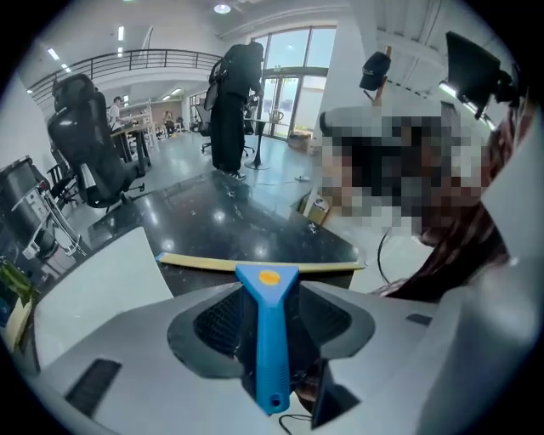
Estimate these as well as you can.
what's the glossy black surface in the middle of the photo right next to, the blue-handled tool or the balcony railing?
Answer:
the blue-handled tool
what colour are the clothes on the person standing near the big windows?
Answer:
they're wearing black.
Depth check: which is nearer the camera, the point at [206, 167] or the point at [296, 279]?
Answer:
the point at [296, 279]
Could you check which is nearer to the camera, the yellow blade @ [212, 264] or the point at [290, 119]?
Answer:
the yellow blade @ [212, 264]
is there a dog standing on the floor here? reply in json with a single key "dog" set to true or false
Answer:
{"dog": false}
